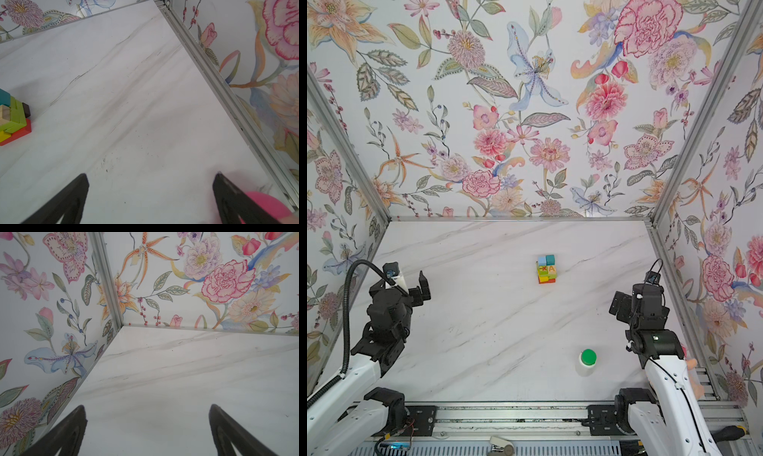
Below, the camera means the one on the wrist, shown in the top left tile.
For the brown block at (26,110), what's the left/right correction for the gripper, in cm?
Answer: left 27
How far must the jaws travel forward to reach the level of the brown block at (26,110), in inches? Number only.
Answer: 8
